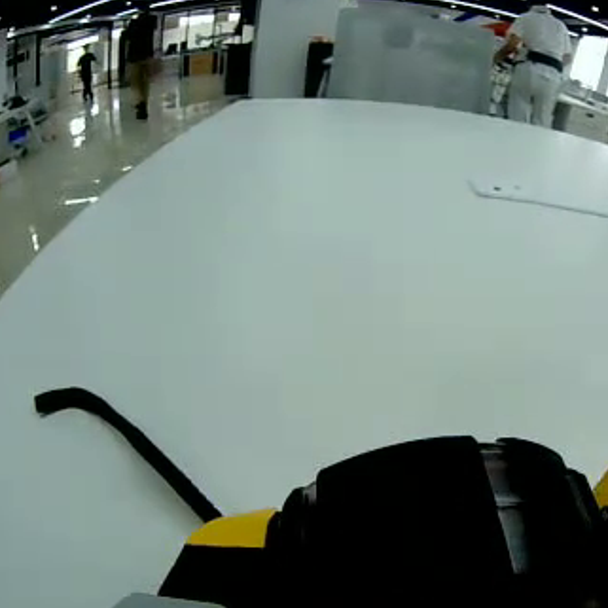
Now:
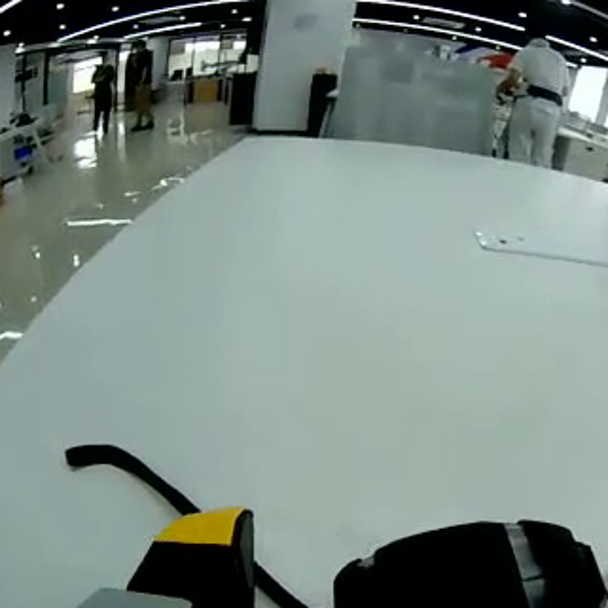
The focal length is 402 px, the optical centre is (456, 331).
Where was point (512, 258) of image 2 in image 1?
[508, 205]
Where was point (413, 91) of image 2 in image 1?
[412, 57]
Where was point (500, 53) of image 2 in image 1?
[500, 22]
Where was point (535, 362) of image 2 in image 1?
[530, 303]
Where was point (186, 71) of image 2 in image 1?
[181, 44]
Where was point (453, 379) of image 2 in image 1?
[443, 316]
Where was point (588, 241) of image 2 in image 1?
[587, 194]
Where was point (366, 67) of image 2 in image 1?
[363, 32]
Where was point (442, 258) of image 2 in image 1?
[435, 204]
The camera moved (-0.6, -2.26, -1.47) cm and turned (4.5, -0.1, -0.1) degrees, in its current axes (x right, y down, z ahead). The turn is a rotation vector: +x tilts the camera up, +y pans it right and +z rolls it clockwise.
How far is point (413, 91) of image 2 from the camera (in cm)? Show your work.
Same point in image 1: (412, 57)
Lens distortion: too large to triangulate
Depth ≈ 94.8 cm
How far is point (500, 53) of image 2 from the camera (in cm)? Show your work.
Same point in image 1: (500, 22)
Lens distortion: too large to triangulate
Depth ≈ 487.6 cm
